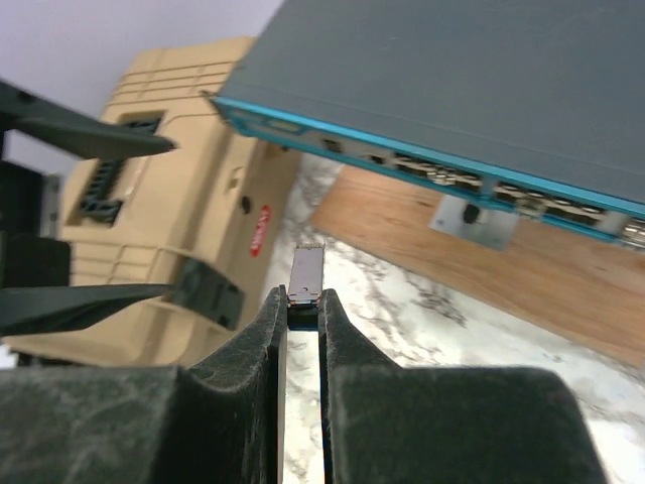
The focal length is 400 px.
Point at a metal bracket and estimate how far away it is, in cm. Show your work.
Location: (491, 231)
Edges: (437, 209), (512, 234)
Size in pixels = √((512 − 437)² + (234 − 209)²) = 79 px
Physical size ≈ 10.0 cm
Depth = focal length × physical size / size in pixels = 400 × 10.0 / 79 = 50.6 cm
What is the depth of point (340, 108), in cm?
26.6
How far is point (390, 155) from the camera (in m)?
0.262
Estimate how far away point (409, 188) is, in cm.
57.8
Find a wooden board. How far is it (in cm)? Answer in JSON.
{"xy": [574, 284], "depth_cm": 45.7}
